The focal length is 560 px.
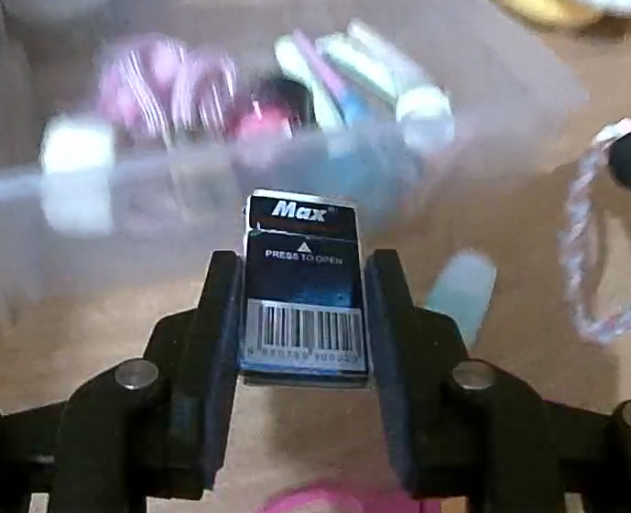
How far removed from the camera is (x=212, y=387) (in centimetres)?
8.2

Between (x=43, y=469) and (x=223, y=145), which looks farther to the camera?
(x=223, y=145)

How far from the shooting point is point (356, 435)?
0.663 feet

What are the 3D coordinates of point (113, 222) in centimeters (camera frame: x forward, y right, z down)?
(18.0, -6.7, -1.0)

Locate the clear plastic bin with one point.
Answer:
(519, 71)

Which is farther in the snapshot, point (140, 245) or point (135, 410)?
point (140, 245)

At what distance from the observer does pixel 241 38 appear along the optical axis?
0.319m

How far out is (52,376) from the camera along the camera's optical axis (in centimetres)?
19.3

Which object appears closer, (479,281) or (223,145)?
(223,145)

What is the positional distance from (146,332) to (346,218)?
0.113 metres

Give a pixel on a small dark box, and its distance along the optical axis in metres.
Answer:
(304,296), 0.119 metres

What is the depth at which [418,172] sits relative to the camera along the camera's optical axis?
0.224 metres

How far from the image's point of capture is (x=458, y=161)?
0.231 metres

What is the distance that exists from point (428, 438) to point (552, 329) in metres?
0.190

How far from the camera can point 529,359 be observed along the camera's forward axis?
231mm

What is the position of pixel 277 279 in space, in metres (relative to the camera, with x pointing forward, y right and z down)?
(0.121, -0.008, 0.005)

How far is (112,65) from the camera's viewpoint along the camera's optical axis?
0.257m

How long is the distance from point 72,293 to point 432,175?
154mm
